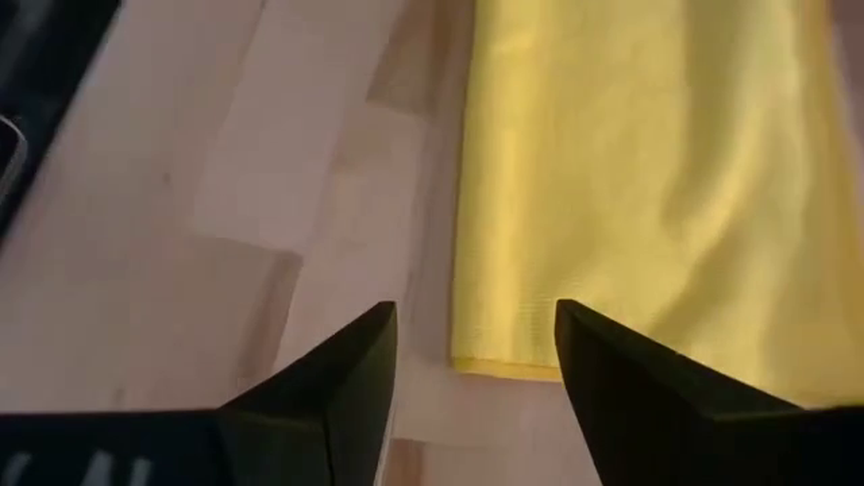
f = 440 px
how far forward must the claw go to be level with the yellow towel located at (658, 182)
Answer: around 4.0 inches
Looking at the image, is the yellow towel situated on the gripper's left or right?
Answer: right
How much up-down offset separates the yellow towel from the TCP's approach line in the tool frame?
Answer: up 0.5 inches
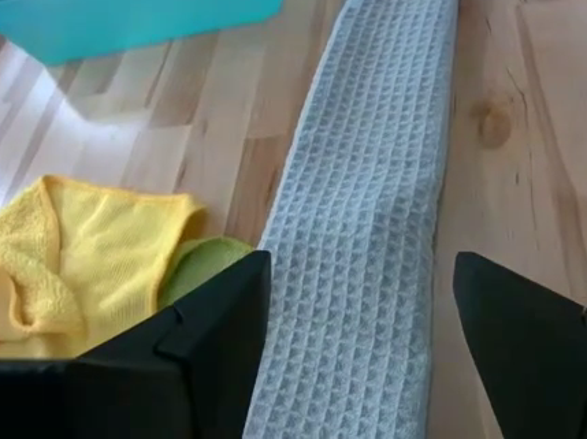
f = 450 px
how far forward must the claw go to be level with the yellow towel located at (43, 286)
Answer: around 4.4 inches
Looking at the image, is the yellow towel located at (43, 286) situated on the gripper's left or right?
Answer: left
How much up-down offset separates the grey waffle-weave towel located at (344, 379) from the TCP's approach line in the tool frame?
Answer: down 3.0 inches
